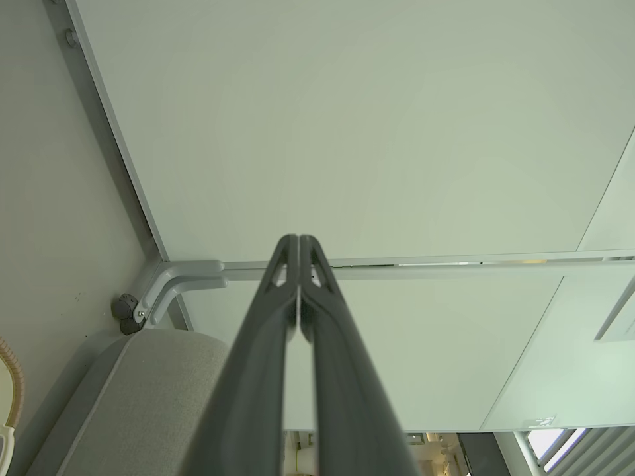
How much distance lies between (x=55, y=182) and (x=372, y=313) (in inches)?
35.94

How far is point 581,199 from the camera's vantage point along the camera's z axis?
819 millimetres

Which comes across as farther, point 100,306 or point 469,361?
point 469,361

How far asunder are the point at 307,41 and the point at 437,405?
4.713 ft

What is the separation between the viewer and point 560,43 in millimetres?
608

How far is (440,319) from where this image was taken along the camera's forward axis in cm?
108.4

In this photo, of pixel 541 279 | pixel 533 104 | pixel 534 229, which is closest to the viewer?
pixel 533 104

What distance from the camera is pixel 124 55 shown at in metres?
0.596

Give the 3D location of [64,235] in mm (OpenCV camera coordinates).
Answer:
(-516, -4, 615)

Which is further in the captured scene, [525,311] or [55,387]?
[525,311]

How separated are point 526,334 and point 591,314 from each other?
20.1cm

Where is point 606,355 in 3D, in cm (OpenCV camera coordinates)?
(104.0, 42.3, 122.0)

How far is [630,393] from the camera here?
54.69 inches

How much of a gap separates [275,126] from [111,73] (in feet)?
1.164

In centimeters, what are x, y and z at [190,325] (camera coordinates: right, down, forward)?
(-43.5, 30.2, 109.4)

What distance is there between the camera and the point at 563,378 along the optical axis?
130.2 cm

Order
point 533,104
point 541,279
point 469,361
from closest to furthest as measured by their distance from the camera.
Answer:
point 533,104 → point 541,279 → point 469,361

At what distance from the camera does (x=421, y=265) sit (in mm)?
951

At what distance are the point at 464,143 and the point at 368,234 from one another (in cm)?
30.9

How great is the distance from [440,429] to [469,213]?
1100mm

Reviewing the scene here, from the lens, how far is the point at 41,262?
0.559 m

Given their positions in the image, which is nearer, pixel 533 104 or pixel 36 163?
pixel 36 163

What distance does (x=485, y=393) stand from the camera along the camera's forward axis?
1355mm
